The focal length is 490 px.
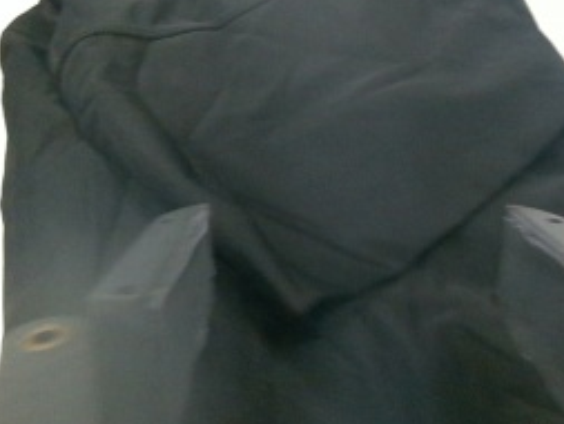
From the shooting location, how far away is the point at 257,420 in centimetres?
10.7

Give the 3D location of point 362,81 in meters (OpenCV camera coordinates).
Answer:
(0.029, -0.047, 0.173)

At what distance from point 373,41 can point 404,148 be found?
0.05 meters

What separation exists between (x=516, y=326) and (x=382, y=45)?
12.4 centimetres

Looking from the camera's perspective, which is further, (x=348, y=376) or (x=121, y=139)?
(x=121, y=139)

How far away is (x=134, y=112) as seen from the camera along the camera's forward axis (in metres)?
0.18

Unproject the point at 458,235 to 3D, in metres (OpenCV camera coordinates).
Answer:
(0.050, 0.007, 0.135)

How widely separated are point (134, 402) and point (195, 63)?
0.489 ft

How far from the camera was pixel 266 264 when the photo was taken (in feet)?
0.44

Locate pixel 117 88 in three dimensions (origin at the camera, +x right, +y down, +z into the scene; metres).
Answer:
(-0.062, -0.047, 0.186)

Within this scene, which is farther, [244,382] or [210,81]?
[210,81]

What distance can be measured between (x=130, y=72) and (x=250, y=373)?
0.424ft

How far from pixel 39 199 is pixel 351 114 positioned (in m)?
0.11

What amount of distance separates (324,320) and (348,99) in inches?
3.25

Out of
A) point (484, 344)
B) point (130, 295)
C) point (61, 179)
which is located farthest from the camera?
point (61, 179)

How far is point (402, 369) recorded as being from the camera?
0.356ft

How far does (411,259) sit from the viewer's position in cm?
12.7

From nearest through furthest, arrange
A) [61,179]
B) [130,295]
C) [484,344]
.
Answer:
[130,295] → [484,344] → [61,179]

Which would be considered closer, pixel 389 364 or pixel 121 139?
pixel 389 364

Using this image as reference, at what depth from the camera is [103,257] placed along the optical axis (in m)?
0.15

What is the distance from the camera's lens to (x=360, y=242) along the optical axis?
0.438 ft

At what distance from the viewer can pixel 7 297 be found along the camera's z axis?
145mm

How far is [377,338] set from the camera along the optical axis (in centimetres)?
11.6
